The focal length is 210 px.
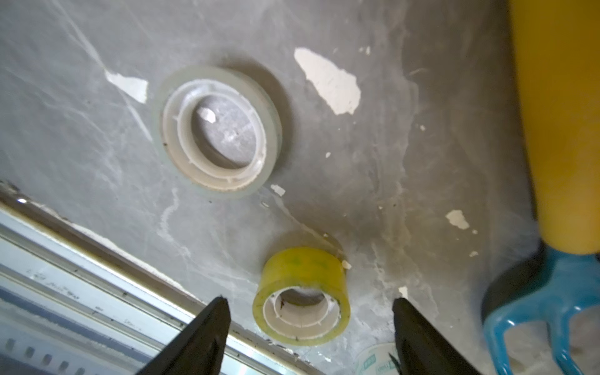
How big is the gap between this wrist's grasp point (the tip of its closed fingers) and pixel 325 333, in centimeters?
1.6

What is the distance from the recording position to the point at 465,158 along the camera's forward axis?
8.0 cm

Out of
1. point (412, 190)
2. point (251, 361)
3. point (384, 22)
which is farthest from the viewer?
point (251, 361)

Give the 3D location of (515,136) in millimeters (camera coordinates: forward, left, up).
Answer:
(75, -75, 17)

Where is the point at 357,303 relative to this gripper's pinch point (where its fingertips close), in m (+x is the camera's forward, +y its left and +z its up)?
(0.021, -0.027, -0.008)

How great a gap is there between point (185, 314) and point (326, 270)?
0.091m

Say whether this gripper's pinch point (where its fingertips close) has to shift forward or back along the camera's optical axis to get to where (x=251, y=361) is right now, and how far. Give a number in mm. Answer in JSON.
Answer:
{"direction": "forward", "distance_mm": 46}

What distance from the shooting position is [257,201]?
92mm

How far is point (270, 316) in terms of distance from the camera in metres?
0.100

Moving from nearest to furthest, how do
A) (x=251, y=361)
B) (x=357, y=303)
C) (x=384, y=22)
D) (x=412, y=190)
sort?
(x=384, y=22) → (x=412, y=190) → (x=357, y=303) → (x=251, y=361)

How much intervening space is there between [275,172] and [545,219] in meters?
0.103

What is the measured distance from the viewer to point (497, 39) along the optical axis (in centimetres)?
6.4

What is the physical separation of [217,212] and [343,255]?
0.062m

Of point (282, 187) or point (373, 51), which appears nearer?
point (373, 51)

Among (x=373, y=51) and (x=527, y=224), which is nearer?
(x=373, y=51)

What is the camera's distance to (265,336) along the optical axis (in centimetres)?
13.1

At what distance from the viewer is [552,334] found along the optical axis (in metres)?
0.113

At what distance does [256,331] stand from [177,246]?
6.9 centimetres

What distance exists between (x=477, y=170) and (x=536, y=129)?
20 millimetres

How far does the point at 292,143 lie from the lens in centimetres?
8.1

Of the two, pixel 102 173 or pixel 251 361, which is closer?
pixel 102 173

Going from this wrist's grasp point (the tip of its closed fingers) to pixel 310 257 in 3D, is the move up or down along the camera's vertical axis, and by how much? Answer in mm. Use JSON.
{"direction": "up", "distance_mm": 21}

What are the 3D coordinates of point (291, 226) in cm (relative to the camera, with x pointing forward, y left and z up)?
(9.7, 0.7, -1.6)

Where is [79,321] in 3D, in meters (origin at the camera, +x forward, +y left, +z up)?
(0.127, 0.137, -0.075)

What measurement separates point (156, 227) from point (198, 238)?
0.80 inches

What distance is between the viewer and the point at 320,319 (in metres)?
0.103

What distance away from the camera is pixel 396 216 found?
3.64 inches
